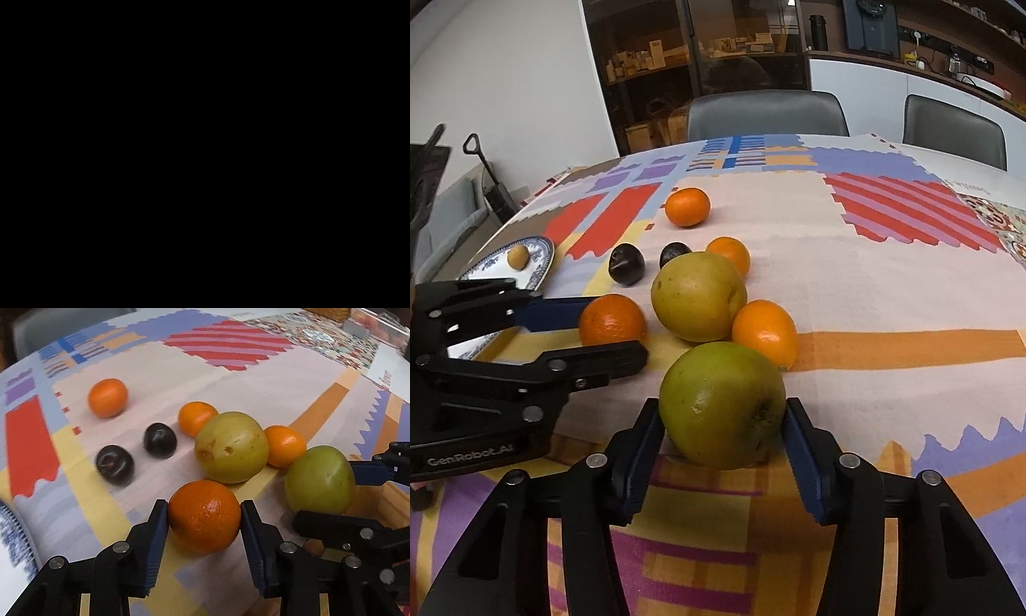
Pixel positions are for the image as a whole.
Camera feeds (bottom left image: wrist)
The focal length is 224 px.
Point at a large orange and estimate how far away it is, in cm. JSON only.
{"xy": [205, 515], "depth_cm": 10.2}
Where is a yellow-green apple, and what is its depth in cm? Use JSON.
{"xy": [232, 447], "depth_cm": 12.7}
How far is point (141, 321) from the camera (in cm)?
44.6
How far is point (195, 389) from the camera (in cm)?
23.9
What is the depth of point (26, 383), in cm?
27.4
